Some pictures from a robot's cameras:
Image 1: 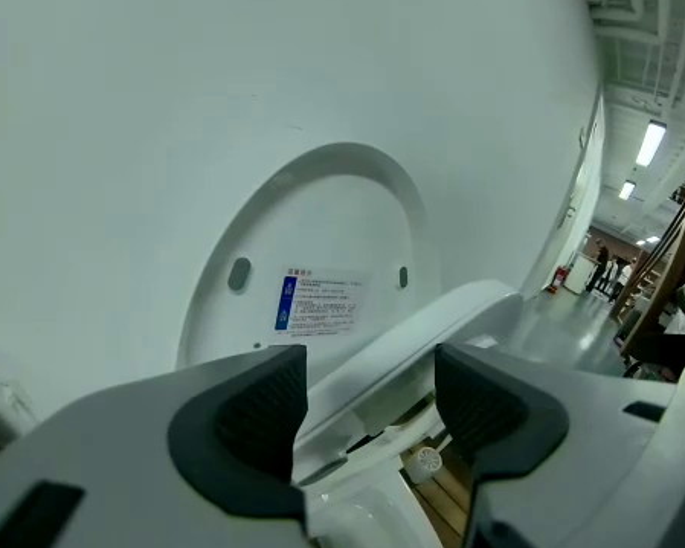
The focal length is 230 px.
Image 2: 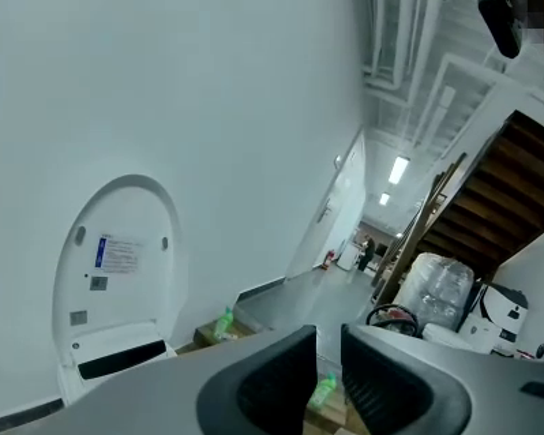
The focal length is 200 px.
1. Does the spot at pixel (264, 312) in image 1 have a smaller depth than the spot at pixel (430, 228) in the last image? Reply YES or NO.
YES.
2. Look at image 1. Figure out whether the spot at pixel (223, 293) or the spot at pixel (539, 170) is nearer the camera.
spot at pixel (223, 293)
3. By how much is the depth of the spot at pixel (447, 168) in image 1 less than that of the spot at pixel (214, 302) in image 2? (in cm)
86.3
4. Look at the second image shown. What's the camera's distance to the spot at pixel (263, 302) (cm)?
184.5
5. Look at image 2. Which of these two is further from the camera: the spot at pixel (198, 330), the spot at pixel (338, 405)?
spot at pixel (198, 330)
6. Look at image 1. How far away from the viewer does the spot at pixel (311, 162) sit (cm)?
26.0
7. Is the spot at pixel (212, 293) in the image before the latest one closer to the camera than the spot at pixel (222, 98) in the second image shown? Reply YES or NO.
YES.
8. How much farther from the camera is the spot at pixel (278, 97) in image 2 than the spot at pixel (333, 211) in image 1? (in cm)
65.0
